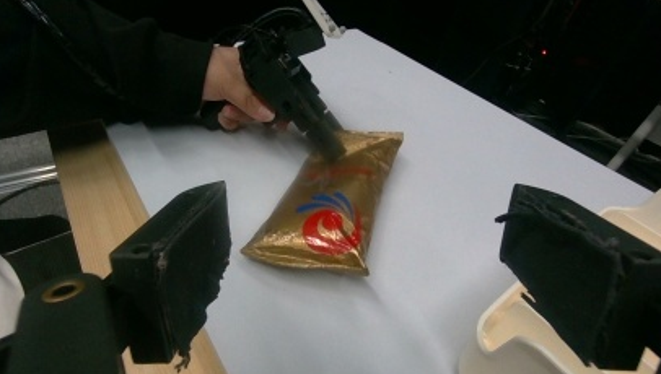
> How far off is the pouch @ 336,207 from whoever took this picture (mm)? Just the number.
280
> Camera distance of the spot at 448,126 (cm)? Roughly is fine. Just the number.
47
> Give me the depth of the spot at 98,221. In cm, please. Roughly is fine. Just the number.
30
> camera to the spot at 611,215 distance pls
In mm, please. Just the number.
293
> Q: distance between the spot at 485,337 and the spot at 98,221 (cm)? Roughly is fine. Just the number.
31
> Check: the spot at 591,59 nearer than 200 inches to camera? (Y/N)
Y.
